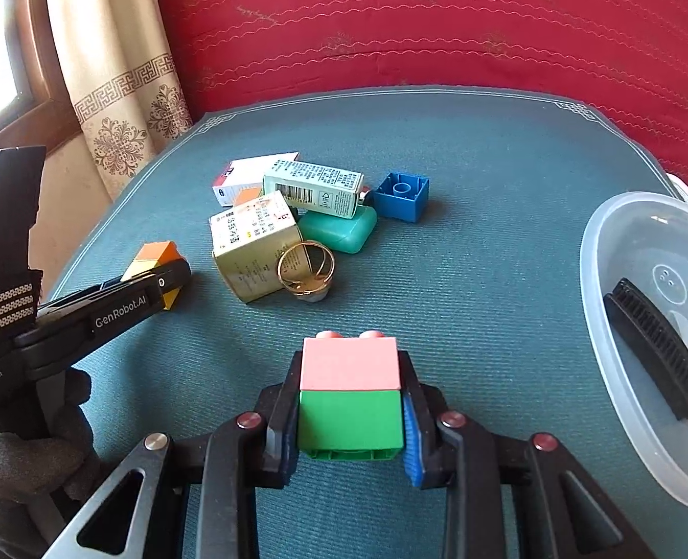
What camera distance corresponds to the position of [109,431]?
0.459ft

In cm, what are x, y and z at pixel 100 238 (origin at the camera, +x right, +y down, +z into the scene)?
(-30.3, -5.1, 30.3)

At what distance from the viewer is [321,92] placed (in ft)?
1.657

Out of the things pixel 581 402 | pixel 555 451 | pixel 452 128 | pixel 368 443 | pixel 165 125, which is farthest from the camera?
pixel 165 125

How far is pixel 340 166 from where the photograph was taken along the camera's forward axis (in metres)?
0.291

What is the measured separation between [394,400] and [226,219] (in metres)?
0.148

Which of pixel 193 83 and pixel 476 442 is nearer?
pixel 476 442

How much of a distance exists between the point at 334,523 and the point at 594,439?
12.7cm

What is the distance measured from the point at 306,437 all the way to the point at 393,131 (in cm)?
33.6

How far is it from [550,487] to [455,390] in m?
0.089

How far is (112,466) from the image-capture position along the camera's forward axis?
4.87 inches

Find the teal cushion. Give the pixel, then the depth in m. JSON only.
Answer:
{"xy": [483, 248], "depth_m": 0.192}

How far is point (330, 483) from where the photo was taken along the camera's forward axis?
0.383 ft

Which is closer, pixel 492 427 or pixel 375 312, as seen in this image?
pixel 492 427

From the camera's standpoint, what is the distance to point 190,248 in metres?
0.244

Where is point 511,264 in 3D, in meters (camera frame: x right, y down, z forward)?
(0.106, -0.009, 0.179)

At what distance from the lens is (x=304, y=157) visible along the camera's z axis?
1.039ft

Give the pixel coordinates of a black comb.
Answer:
(654, 355)

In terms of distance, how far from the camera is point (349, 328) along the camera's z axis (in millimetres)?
169

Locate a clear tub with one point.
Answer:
(605, 248)
